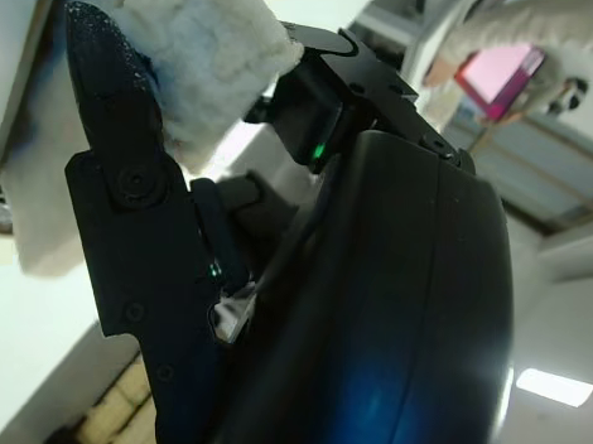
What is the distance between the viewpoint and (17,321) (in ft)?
1.36

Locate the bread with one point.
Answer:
(191,40)

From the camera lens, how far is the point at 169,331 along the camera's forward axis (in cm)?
6.7

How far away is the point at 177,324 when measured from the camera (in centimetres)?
6.8

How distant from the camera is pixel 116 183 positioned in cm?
6.9

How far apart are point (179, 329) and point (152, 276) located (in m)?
0.01

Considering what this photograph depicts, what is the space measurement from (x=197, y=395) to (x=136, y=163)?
4.5cm

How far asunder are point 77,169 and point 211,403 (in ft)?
0.17

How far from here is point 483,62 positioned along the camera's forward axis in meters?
1.38

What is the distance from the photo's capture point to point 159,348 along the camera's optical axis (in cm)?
6.7

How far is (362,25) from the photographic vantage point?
1.18 meters

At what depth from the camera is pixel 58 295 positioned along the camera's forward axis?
1.489 feet

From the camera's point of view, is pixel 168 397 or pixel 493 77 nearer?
pixel 168 397

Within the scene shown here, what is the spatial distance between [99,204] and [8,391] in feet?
2.07

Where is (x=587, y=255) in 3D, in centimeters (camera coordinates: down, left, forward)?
(28.8, -249.5, 363.5)

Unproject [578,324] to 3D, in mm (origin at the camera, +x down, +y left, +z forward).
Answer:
(825, -2246, 3369)

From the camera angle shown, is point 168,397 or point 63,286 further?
point 63,286
